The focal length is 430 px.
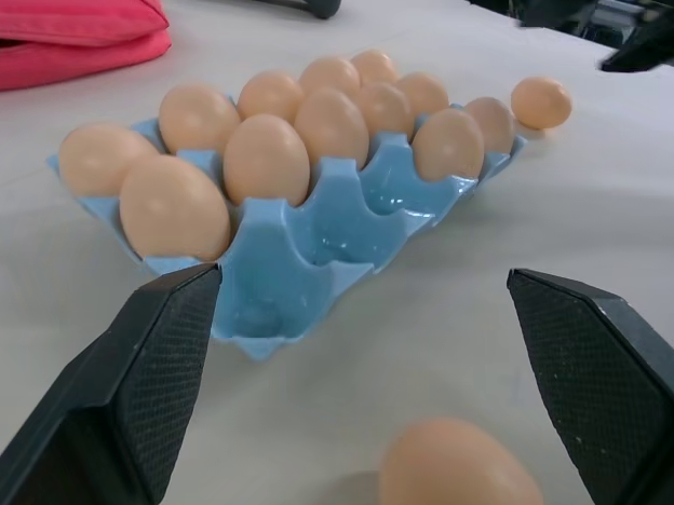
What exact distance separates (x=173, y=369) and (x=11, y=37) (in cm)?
28.8

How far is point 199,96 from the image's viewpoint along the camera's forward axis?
199 millimetres

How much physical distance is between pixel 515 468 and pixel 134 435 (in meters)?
0.094

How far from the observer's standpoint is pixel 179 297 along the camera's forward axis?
0.077m

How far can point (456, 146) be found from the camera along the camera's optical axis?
0.212 m

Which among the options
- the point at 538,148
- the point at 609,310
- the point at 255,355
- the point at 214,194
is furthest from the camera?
the point at 538,148

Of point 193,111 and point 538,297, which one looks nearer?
point 538,297

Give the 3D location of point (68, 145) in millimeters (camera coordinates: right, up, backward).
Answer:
(-107, 43, -167)

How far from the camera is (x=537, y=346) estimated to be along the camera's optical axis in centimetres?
9.1

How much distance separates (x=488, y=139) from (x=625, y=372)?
198 millimetres

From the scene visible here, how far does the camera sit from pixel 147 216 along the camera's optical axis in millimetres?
151

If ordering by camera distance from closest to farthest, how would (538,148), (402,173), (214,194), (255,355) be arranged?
(255,355) → (214,194) → (402,173) → (538,148)

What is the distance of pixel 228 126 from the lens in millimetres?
199

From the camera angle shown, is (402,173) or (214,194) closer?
(214,194)

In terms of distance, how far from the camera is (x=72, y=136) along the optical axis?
168mm

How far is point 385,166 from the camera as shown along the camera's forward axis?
213 millimetres

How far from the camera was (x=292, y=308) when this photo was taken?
0.157 metres

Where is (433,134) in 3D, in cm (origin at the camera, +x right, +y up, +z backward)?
(4.9, 6.0, -21.5)

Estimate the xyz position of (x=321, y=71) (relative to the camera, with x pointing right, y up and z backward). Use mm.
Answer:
(-9, 105, -247)

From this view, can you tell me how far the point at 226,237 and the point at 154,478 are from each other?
10.9cm

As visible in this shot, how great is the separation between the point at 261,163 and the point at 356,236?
5.1 centimetres

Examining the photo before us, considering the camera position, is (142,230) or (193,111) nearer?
(142,230)

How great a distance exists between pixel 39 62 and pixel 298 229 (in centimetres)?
22.6
